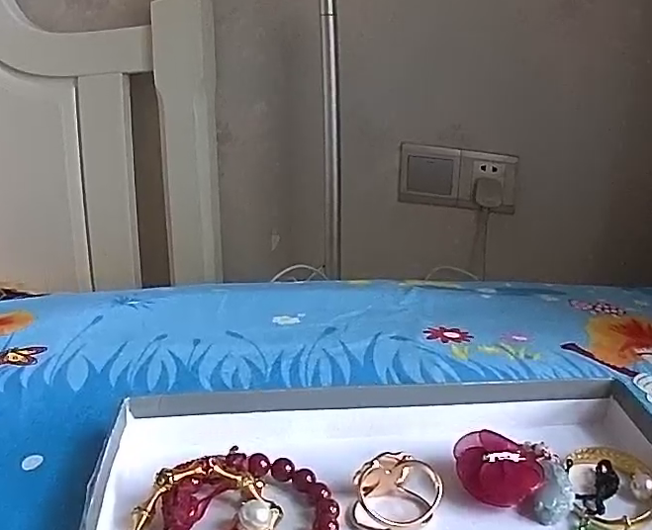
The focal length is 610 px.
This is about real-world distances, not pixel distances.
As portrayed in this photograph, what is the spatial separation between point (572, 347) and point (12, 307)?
1.553ft

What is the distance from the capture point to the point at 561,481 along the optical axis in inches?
10.40

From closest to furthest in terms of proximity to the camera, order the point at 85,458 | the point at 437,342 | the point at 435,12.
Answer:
the point at 85,458
the point at 437,342
the point at 435,12

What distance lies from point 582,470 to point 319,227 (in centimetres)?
65.3

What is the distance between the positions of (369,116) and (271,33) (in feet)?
0.60

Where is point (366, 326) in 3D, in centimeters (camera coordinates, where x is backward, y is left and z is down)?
(-47.7, -3.2, 4.8)

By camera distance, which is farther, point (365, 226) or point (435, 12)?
point (365, 226)

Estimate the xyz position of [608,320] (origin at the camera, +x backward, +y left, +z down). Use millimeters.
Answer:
(-533, -268, 39)

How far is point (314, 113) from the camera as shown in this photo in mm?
869

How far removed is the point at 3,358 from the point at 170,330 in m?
0.13

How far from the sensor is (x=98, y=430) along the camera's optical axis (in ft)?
1.05

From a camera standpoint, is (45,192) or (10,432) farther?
(45,192)

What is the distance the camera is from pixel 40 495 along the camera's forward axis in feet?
0.86

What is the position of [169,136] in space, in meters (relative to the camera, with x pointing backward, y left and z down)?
(-0.817, 0.208, -0.183)

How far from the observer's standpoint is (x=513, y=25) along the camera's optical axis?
2.673ft

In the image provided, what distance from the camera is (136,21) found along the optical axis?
838 mm

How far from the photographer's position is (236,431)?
0.994 feet

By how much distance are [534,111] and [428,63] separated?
165 millimetres

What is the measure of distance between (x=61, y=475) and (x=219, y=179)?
2.098 feet

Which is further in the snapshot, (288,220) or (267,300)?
(288,220)

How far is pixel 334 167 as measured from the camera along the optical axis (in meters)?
0.80

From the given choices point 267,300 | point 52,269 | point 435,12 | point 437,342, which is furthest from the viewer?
point 52,269

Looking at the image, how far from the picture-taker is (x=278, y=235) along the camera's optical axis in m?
0.92
